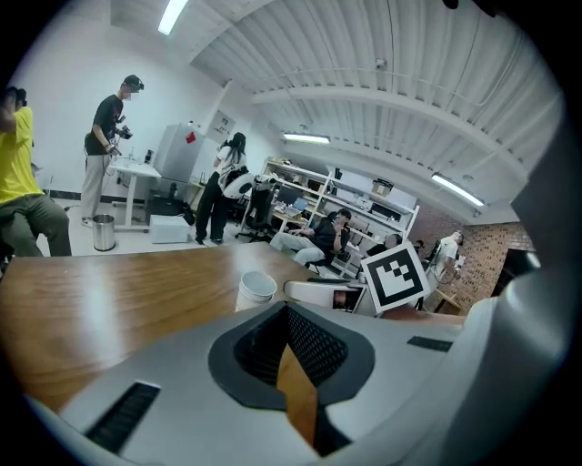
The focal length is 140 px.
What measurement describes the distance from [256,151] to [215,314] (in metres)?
3.806

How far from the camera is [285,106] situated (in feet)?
7.692

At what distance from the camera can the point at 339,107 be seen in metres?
1.846

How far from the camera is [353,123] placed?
208.7cm

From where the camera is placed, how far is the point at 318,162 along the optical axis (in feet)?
12.573

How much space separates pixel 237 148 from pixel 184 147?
87.9cm

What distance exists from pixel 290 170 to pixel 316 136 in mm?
1361

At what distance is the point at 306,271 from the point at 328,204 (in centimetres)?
304.8

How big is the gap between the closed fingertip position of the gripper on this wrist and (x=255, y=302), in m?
0.162

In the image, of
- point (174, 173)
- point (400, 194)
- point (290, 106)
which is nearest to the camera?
point (174, 173)

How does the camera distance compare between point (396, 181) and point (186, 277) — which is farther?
point (396, 181)

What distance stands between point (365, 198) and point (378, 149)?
1.205 m

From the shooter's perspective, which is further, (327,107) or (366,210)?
(366,210)

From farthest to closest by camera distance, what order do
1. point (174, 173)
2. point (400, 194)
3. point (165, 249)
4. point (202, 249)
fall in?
point (400, 194) → point (174, 173) → point (165, 249) → point (202, 249)

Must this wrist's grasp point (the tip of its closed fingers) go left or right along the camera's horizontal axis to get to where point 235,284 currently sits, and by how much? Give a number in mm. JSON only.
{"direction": "left", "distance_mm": 158}

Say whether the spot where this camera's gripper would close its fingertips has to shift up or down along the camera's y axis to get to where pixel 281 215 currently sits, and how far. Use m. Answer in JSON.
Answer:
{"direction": "up", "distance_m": 0.296}

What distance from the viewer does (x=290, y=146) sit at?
3.918 metres

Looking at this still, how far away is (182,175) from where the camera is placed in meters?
1.750

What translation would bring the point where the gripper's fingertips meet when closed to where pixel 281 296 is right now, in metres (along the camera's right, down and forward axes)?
(-0.027, 0.150, 0.283)

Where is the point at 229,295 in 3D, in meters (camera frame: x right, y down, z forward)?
(-0.147, 0.167, 0.312)

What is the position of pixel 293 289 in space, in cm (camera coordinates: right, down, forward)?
(0.8, 8.5, 18.4)

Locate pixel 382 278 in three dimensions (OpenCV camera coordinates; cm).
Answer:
(10.6, 5.6, 13.2)

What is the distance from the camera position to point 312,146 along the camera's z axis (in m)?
3.564

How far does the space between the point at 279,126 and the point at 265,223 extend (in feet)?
9.972

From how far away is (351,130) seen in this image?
91.84 inches

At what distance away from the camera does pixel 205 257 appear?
414mm

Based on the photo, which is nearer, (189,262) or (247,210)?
(189,262)
